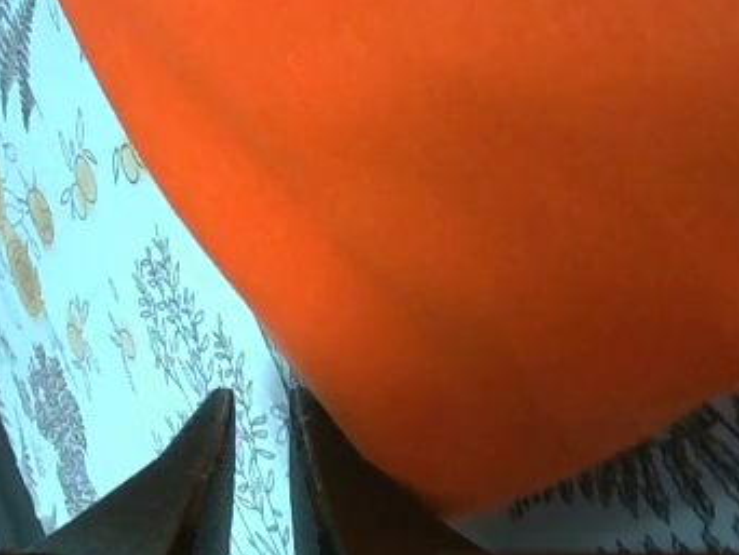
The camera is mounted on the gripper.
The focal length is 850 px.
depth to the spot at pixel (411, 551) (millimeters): 79
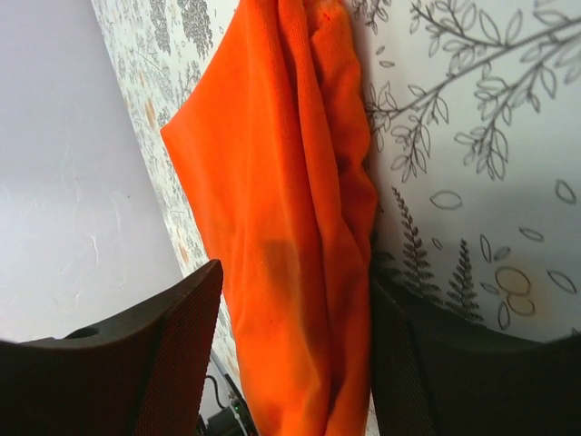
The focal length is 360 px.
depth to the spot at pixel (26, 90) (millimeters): 643
